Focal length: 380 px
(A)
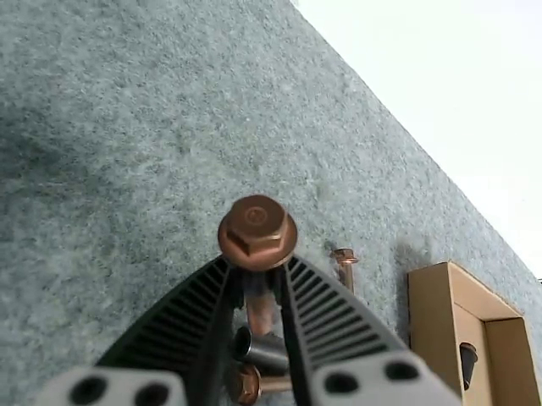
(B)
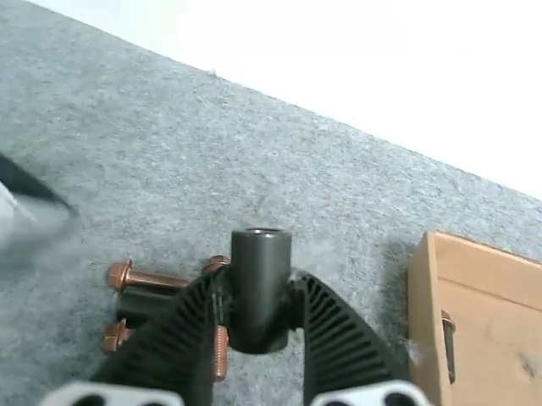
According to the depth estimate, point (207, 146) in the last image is 354 mm from the camera.
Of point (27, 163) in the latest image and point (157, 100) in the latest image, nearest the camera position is point (27, 163) in the latest image.
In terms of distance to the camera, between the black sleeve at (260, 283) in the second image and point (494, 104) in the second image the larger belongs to point (494, 104) in the second image.
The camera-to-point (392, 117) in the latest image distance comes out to 431 mm.
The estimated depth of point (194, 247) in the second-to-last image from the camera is 206 mm.
